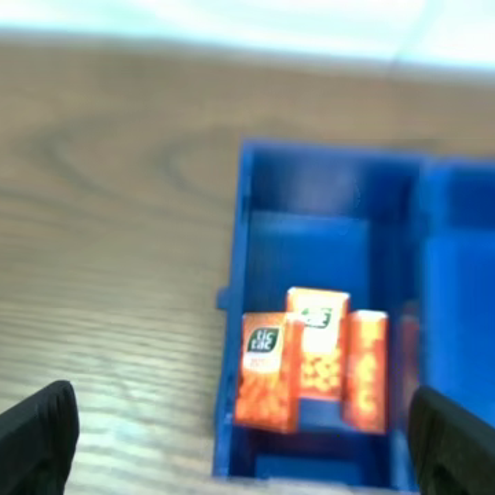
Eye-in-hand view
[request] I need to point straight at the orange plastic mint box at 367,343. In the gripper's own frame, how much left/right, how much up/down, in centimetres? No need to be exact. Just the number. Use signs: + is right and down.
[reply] (7, 9)
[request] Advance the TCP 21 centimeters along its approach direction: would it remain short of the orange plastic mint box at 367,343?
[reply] No.
